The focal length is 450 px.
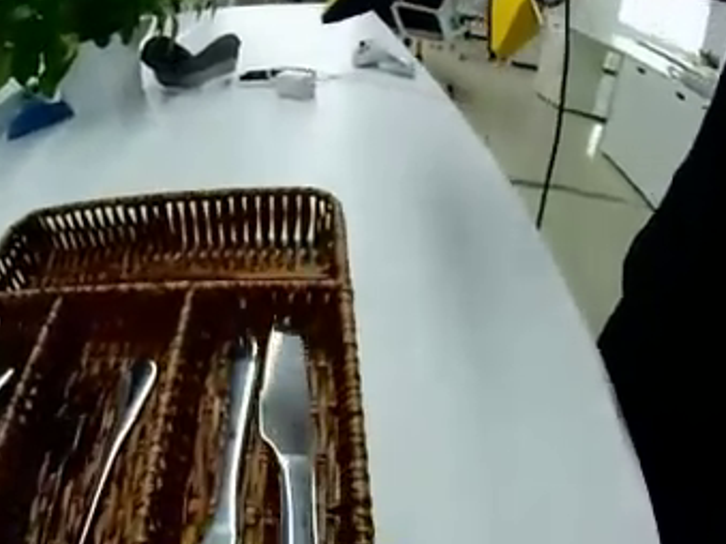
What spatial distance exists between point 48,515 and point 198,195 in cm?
22.8

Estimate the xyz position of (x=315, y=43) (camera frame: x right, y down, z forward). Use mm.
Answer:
(-82, -519, 928)

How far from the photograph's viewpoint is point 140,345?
0.810 feet

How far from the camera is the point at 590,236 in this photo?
5.941ft

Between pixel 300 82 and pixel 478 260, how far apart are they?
0.40 m

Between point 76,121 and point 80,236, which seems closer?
point 80,236

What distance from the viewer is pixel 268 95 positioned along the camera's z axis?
0.62 m

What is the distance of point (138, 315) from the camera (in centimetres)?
23.9

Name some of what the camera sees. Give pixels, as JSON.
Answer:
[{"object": "silver table knife", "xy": [285, 478]}]

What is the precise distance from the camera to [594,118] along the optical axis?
10.511ft

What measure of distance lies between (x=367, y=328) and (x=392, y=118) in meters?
0.37

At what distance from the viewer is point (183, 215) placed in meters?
0.31

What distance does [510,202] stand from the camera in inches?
17.05

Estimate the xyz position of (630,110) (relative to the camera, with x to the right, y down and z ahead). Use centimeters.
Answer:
(164.6, -105.0, 228.9)

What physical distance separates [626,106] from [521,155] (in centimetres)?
88.5

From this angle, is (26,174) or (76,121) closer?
(26,174)

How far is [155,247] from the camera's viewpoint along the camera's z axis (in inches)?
12.48

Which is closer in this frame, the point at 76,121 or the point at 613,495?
the point at 613,495
